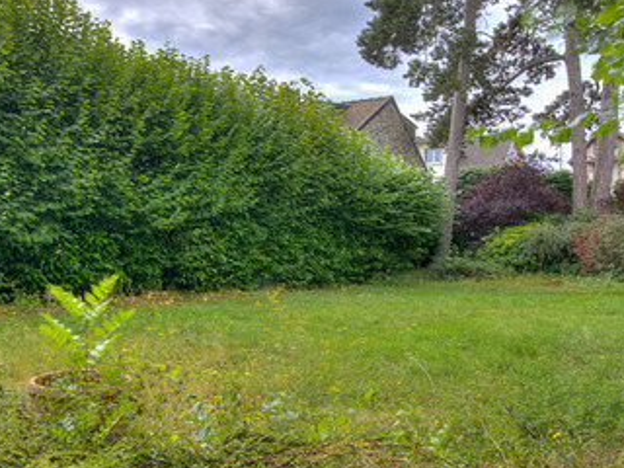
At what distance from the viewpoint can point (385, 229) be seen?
43.2ft

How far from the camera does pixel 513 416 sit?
3.22 m

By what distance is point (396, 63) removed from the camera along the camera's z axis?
1472 centimetres

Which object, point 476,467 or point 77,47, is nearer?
point 476,467

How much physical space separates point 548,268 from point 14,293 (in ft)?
38.2

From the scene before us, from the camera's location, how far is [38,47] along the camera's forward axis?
24.5ft

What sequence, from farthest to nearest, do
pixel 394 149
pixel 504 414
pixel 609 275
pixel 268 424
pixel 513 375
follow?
1. pixel 394 149
2. pixel 609 275
3. pixel 513 375
4. pixel 504 414
5. pixel 268 424

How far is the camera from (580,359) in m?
4.74

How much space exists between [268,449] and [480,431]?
6.09ft

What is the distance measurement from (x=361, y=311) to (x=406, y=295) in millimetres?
2679

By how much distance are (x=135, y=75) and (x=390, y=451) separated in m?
7.69

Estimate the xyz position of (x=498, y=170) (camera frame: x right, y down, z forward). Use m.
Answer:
(5.79, -1.90, 18.21)

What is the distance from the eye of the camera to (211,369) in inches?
165

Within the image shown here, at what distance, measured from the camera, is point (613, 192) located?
1592cm

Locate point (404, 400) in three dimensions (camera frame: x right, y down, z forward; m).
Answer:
(0.59, 1.07, 3.61)

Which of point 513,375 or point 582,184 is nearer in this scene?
point 513,375

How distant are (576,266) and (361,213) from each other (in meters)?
5.23

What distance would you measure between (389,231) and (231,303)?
238 inches

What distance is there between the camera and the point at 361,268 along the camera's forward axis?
12.7 metres

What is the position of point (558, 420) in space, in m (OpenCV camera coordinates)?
(1.40, 1.07, 3.23)

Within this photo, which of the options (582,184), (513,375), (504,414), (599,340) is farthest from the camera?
(582,184)

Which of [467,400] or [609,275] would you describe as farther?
[609,275]

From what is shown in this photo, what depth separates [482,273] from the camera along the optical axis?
13715mm
